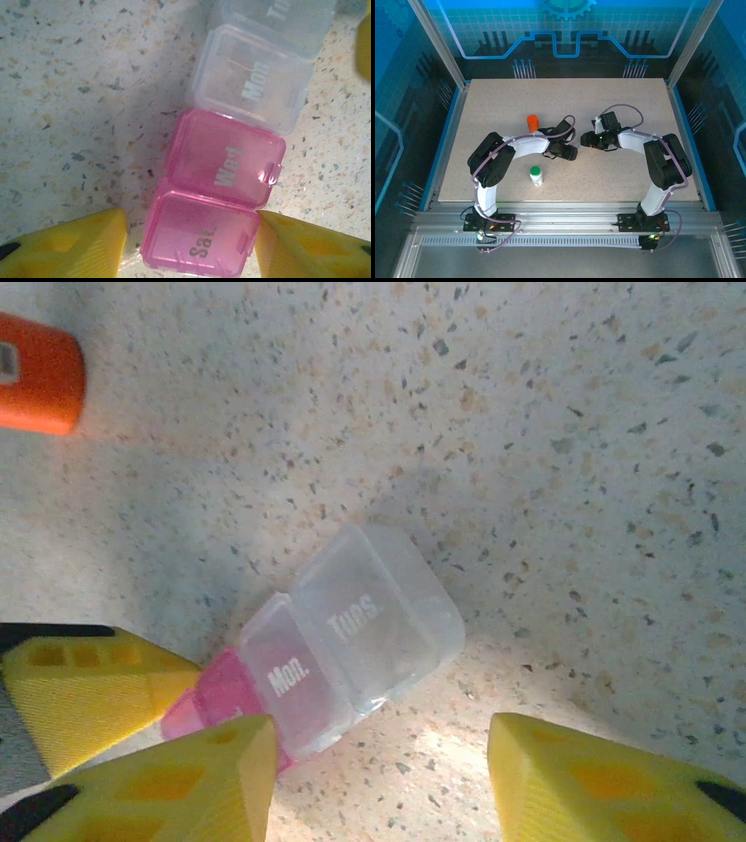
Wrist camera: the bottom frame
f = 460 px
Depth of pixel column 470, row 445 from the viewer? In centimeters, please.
Pixel column 470, row 445 sits about 11.1 centimeters away.
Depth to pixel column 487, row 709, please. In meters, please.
I'd estimate 0.113 meters.
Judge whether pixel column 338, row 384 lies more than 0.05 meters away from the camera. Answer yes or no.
Yes
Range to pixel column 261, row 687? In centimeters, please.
Maybe 12.6 centimeters.
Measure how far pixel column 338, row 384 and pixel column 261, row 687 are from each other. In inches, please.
My estimate is 3.5 inches.
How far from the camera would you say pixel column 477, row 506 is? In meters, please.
Close to 0.111 meters.
